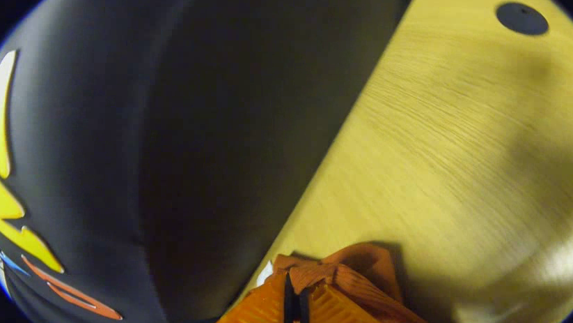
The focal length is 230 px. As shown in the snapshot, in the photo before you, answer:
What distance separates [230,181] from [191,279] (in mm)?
223

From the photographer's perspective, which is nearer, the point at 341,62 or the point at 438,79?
the point at 438,79

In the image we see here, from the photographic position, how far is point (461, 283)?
8.6 cm

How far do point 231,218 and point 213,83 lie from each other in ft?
0.551

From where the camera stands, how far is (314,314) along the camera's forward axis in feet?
0.270

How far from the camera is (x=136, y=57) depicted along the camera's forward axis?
0.117m

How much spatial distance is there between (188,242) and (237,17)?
0.880ft

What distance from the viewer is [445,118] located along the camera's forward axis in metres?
0.132

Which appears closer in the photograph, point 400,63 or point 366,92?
point 400,63

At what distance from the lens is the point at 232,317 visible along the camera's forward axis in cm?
8.0

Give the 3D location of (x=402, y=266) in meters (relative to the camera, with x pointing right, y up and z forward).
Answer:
(0.085, -0.087, 0.133)

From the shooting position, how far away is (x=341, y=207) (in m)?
0.216

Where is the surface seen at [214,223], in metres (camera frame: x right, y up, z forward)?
(-0.084, -0.079, 0.239)

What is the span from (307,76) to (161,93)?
121 mm

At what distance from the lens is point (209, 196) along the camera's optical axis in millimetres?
215

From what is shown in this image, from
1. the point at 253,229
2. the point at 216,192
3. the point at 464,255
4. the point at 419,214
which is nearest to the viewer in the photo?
the point at 464,255

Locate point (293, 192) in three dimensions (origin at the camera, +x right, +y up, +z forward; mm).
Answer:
(8, -42, 271)

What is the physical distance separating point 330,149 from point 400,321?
209mm

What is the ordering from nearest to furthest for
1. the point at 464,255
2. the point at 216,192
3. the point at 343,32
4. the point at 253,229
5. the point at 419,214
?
the point at 464,255 → the point at 419,214 → the point at 343,32 → the point at 216,192 → the point at 253,229

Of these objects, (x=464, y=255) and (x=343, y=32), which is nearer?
(x=464, y=255)

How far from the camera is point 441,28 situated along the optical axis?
0.437 ft

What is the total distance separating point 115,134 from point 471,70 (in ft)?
0.919

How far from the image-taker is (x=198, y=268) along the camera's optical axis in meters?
0.278
